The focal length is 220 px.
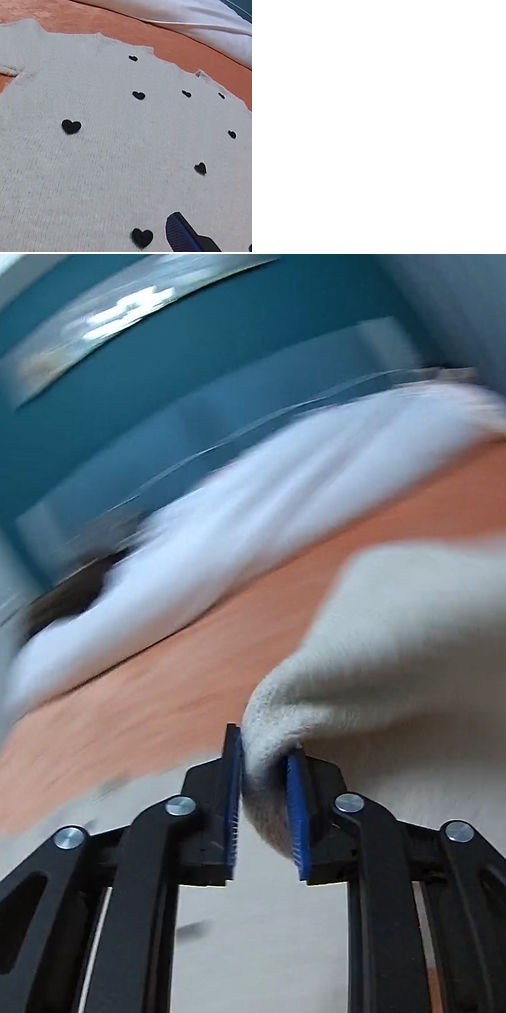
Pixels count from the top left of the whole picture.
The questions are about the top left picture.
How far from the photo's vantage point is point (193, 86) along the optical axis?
0.435 meters

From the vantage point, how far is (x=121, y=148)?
0.743 ft

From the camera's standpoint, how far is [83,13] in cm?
62.7

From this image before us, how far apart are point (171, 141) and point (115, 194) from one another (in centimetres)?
11.6

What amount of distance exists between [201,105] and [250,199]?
19.0 centimetres

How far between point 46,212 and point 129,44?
0.409m

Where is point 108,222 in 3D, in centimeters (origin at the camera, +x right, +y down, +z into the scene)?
(-1.2, 7.6, 16.1)

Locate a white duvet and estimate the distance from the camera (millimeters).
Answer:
(165, 3), 808 millimeters

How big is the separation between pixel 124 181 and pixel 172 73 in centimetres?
30.6

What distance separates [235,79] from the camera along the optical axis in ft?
2.376

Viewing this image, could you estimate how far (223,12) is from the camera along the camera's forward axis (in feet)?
3.422

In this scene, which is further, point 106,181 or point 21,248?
point 106,181

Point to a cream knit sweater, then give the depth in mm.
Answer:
(94, 169), 193 mm

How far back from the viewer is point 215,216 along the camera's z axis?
21.1cm

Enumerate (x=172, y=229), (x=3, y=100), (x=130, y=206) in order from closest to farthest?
1. (x=172, y=229)
2. (x=130, y=206)
3. (x=3, y=100)

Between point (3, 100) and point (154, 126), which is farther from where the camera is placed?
point (154, 126)

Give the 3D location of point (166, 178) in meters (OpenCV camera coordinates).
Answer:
(0.044, 0.053, 0.222)

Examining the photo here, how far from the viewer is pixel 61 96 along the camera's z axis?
251 mm

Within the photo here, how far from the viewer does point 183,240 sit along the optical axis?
0.089 m
